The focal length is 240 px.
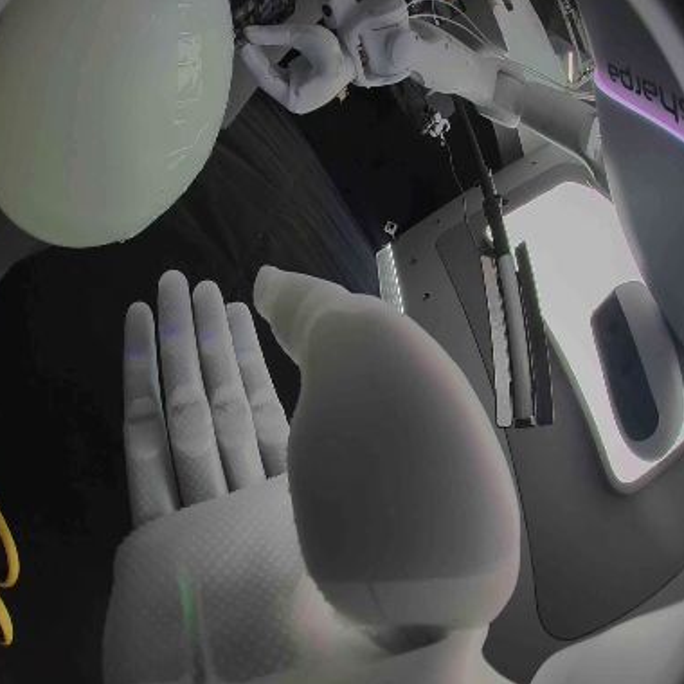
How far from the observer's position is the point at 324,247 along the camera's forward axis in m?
1.75

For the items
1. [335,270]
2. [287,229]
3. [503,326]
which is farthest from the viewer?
[335,270]

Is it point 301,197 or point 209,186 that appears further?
point 301,197

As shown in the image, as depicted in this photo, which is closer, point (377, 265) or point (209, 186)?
point (209, 186)

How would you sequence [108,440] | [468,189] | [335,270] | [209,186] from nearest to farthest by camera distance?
1. [108,440]
2. [209,186]
3. [335,270]
4. [468,189]

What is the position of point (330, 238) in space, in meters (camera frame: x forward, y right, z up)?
(1.910, -0.086, 0.674)

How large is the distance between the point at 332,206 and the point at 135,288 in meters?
2.05

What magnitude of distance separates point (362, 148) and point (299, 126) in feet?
2.36

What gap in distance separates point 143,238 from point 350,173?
249.2 cm

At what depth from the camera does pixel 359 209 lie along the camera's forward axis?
2.80 meters

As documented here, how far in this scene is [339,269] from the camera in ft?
6.05

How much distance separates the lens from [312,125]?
227.9 cm

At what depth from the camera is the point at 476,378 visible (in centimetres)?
145.8

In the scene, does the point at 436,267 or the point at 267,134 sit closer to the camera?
the point at 267,134

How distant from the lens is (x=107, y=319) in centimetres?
41.2

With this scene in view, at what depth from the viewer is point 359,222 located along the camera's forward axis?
289.3 centimetres

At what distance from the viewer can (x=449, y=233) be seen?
233.0 cm

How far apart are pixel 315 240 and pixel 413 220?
1.68 m

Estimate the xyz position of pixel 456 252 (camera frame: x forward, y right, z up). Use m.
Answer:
(2.125, 1.084, 0.675)

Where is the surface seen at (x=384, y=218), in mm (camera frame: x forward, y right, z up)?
(2840, 533, 1209)

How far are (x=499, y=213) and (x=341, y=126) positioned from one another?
2355 millimetres

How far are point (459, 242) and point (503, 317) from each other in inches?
76.36

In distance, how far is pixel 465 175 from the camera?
2387mm
